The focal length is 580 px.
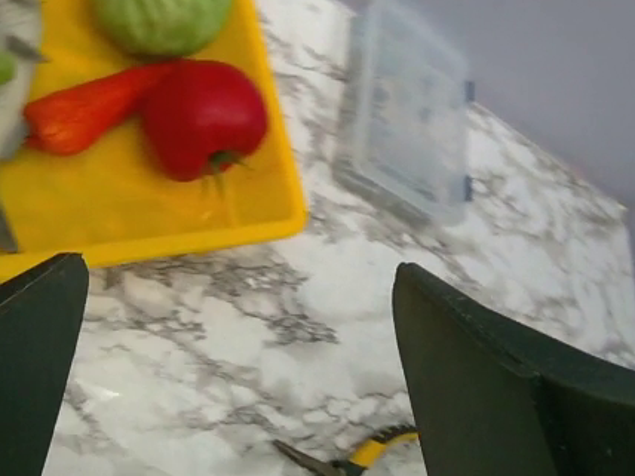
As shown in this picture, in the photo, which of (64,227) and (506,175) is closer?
(64,227)

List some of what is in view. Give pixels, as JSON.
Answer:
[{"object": "tray", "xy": [123, 230]}]

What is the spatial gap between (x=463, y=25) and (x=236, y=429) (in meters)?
0.454

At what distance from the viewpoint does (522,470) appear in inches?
3.16

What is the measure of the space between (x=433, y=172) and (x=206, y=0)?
0.277 metres

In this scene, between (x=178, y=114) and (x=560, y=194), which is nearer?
(x=178, y=114)

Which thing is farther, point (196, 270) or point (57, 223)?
point (196, 270)

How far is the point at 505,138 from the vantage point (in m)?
0.728

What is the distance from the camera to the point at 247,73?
39.7 centimetres

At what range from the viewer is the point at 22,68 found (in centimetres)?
30.3

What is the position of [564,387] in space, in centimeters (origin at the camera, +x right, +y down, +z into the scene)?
(3.0, 1.8, 7.5)

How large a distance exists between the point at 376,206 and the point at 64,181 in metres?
0.284

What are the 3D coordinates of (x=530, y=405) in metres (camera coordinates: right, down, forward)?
(0.027, 0.021, 0.077)

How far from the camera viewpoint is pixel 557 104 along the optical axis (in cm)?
70.9

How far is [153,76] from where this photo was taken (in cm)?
37.0

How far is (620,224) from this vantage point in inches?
35.30

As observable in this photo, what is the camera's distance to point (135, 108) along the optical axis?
366mm

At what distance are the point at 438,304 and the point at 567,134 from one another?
730 mm
